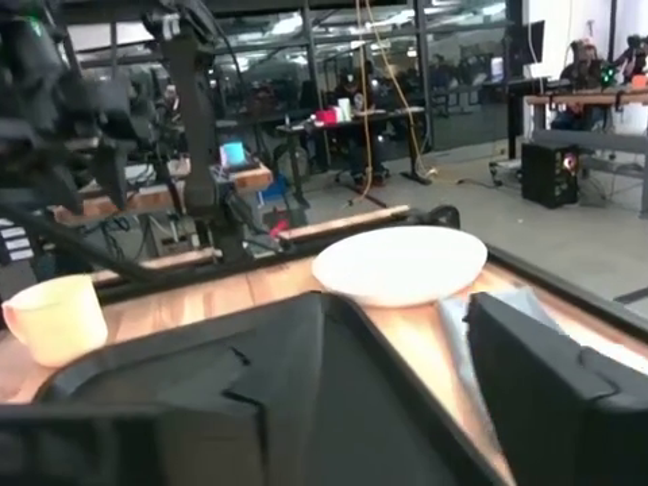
the surface at (485, 462) distance from viewpoint ... 0.3 m
the surface at (316, 203) depth estimate ... 4.5 m
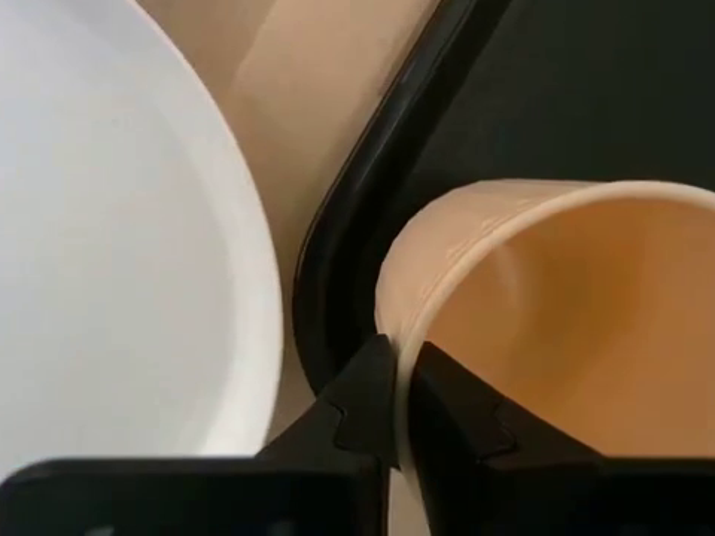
the surface at (438, 268) distance from viewpoint ... 0.1 m
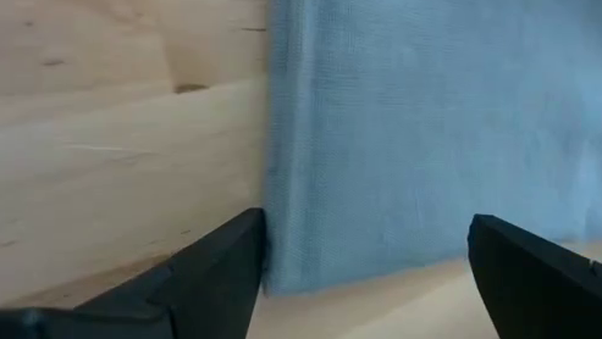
the surface at (82, 116) distance from viewpoint ... 0.1 m
